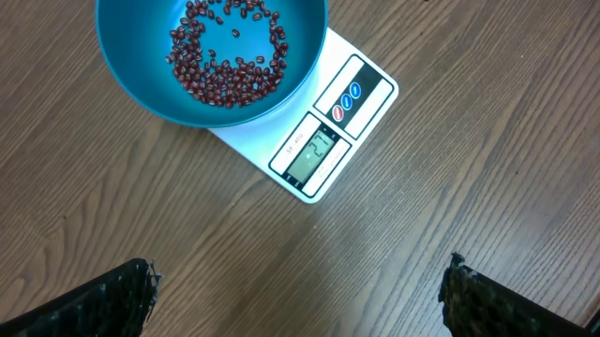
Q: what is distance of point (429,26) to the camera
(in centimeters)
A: About 32.3 cm
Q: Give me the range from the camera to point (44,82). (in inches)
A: About 12.5 in
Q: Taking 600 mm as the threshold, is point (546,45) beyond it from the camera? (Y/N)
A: N
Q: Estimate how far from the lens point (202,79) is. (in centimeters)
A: About 27.8 cm
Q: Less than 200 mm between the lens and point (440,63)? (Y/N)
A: N
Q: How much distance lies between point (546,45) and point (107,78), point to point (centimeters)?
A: About 46.9 cm
